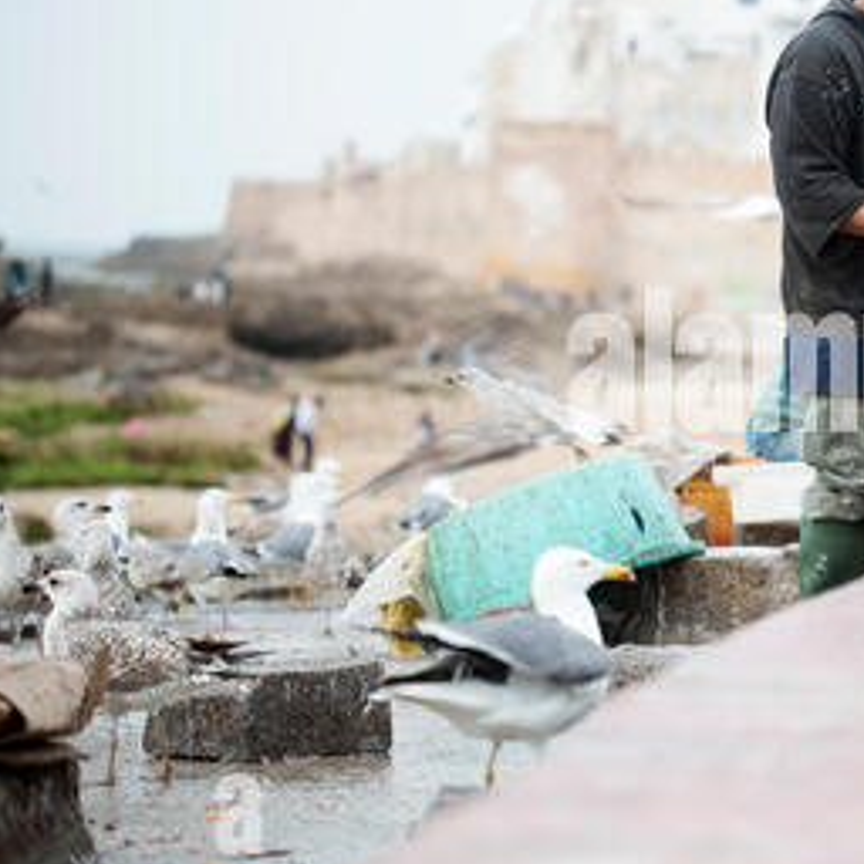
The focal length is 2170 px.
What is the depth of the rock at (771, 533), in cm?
940.6
